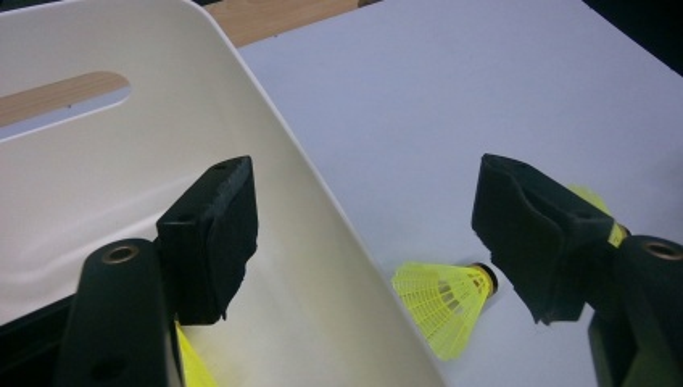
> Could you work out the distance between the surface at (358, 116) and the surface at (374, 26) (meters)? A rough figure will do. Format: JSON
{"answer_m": 0.13}
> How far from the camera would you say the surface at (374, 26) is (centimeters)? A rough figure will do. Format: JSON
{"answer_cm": 40}
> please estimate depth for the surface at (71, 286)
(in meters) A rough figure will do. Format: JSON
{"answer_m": 0.23}
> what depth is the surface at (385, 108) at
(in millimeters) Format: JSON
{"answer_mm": 345}
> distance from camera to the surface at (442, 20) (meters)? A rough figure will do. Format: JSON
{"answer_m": 0.42}
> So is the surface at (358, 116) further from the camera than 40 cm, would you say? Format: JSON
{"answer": false}
